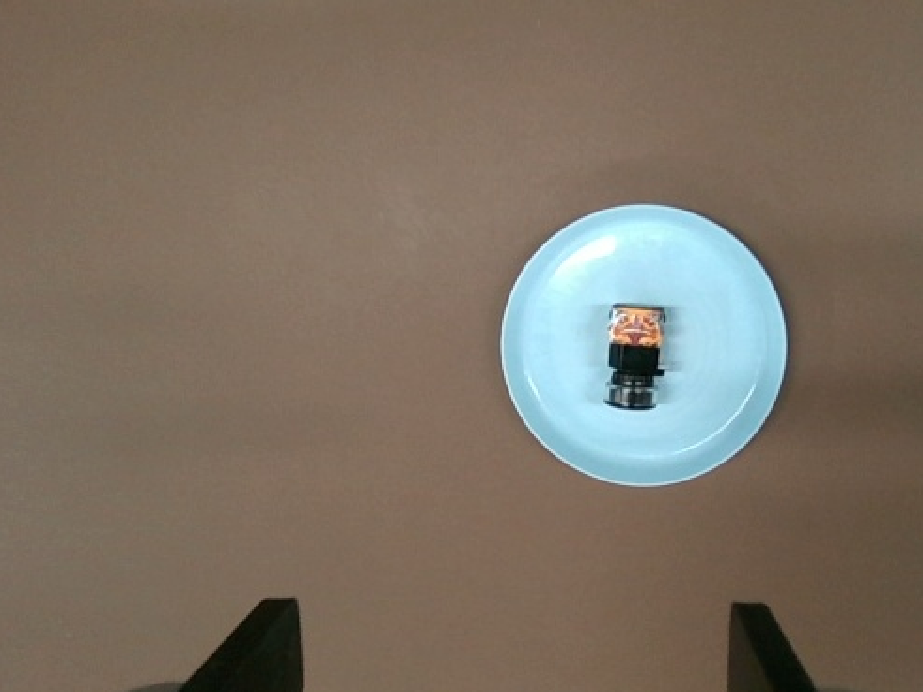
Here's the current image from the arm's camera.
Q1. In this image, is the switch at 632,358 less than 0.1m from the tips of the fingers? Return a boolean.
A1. false

